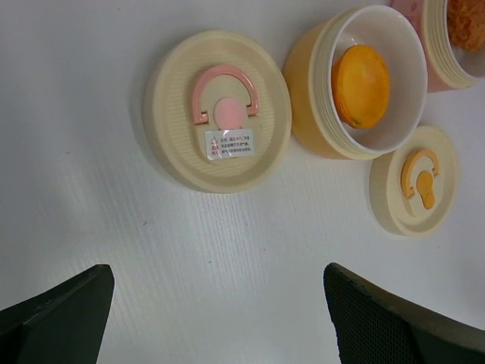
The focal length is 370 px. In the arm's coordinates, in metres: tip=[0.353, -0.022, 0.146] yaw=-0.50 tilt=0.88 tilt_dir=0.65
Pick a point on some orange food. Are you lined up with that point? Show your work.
Orange food: at (361, 85)
Spot straight below the gripper: (138, 237)
Gap right in the picture: about 0.175 m
Gap up in the picture: about 0.117 m
Picture right, in the arm's axes = (cos(yaw), sin(yaw)) = (cos(-0.50), sin(-0.50)) = (0.878, -0.479)
Picture up, in the arm's axes = (-sin(yaw), cos(yaw)) = (0.479, 0.878)
Move = gap right * picture right + gap up * picture up = 0.175 * (0.878, -0.479) + 0.117 * (0.479, 0.878) = (0.210, 0.019) m
Target = tip + move = (0.353, -0.022) + (0.210, 0.019) = (0.563, -0.003) m
Length of the move = sqrt(0.210^2 + 0.019^2) = 0.211 m
Lined up (within 0.02 m)? 0.211 >= 0.02, so no
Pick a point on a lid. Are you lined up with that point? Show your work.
Lid: at (217, 108)
Spot straight below the gripper: (138, 237)
Gap right in the picture: about 0.056 m
Gap up in the picture: about 0.092 m
Picture right, in the arm's axes = (cos(yaw), sin(yaw)) = (cos(-0.50), sin(-0.50)) = (0.878, -0.479)
Picture up, in the arm's axes = (-sin(yaw), cos(yaw)) = (0.479, 0.878)
Move = gap right * picture right + gap up * picture up = 0.056 * (0.878, -0.479) + 0.092 * (0.479, 0.878) = (0.093, 0.054) m
Target = tip + move = (0.353, -0.022) + (0.093, 0.054) = (0.446, 0.032) m
Length of the move = sqrt(0.093^2 + 0.054^2) = 0.108 m
Lined up (within 0.02 m)? 0.108 >= 0.02, so no
